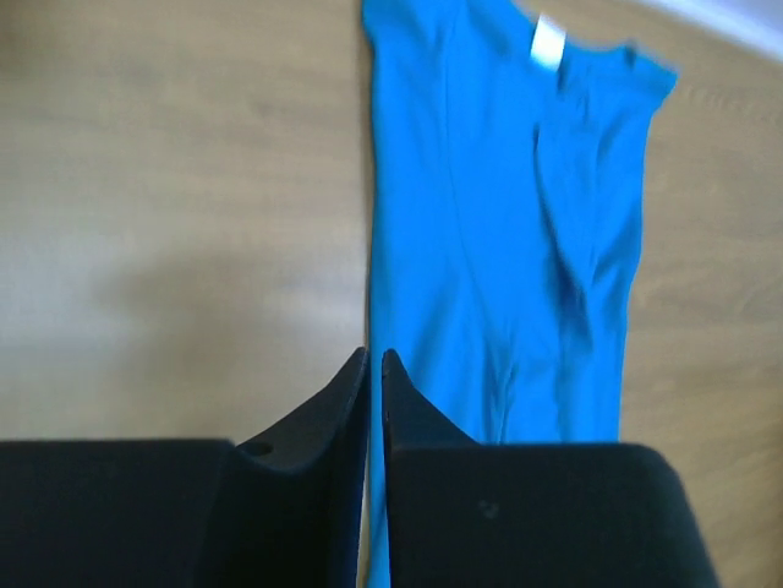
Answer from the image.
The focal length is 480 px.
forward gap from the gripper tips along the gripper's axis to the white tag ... 26.0 cm
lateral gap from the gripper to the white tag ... Right: 11.1 cm
